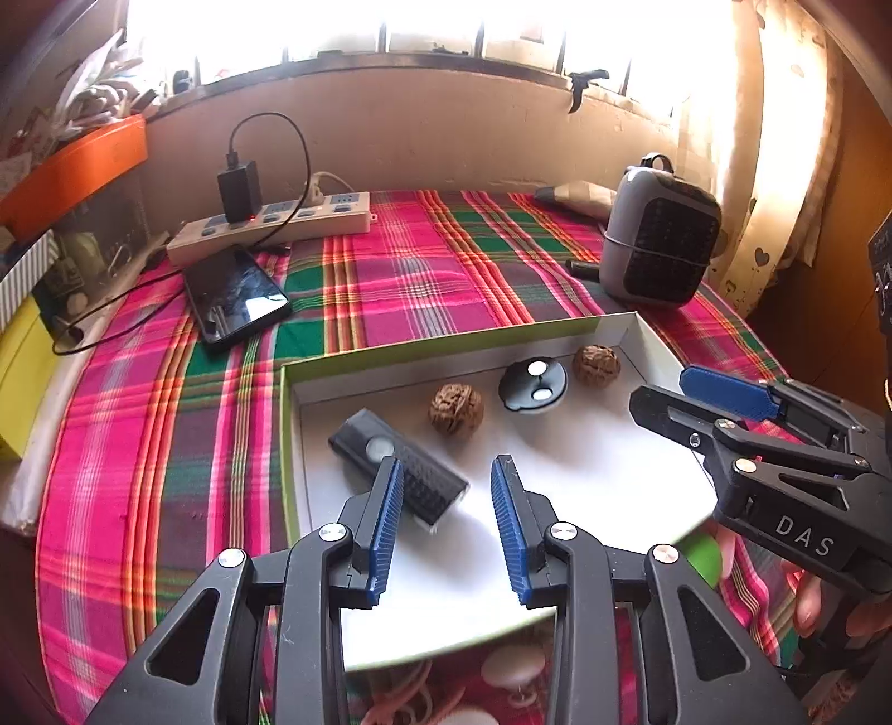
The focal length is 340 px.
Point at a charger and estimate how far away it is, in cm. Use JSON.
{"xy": [241, 192], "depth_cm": 29.1}
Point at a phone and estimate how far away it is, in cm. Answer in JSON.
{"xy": [234, 296], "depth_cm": 24.6}
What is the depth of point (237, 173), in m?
0.27
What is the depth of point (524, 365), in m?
0.21
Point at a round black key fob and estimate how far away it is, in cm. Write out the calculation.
Pixel: (533, 385)
Edge pixels: (498, 392), (566, 375)
Size in pixels = √((566 - 498)² + (392 - 375)²) = 70 px
Actual size ≈ 4.2 cm
Distance from the camera = focal length · actual size / size in pixels = 340 · 4.2 / 70 = 20.4 cm
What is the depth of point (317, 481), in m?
0.16
